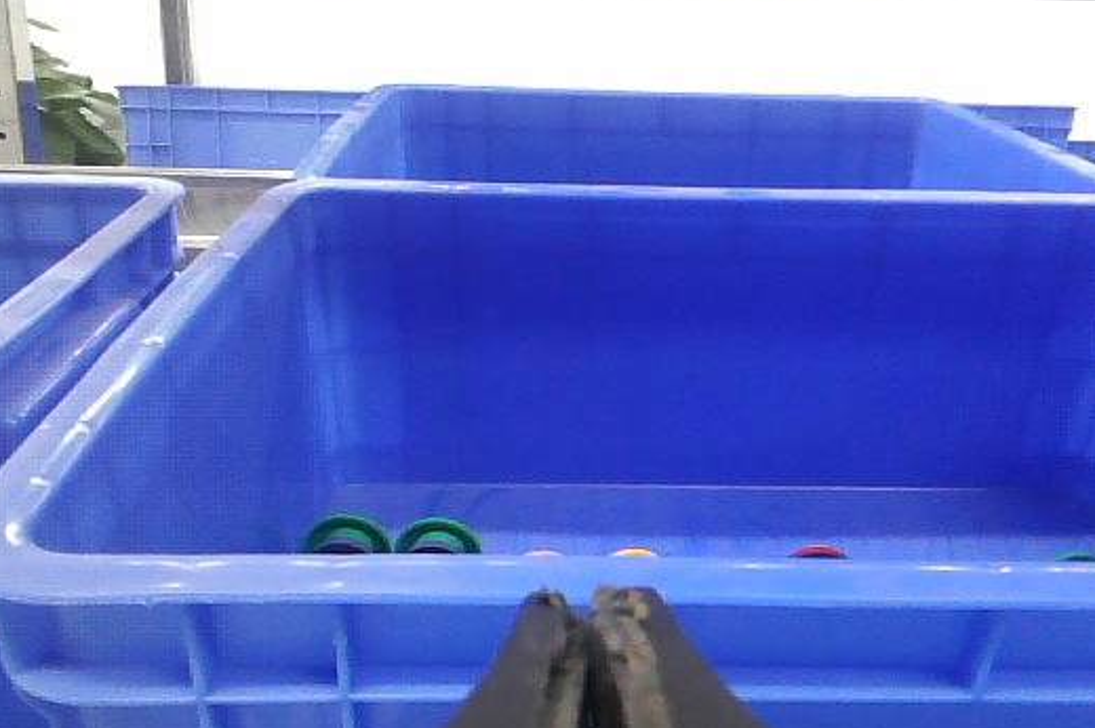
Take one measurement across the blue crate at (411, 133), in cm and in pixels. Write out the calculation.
True size ≈ 43.0 cm
Opposite edges: (330, 131), (1054, 150)
Size in pixels = √((1054 - 330)² + (150 - 131)²) = 724 px
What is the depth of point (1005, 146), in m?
0.655
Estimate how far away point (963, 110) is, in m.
0.753
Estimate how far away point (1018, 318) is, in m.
0.515
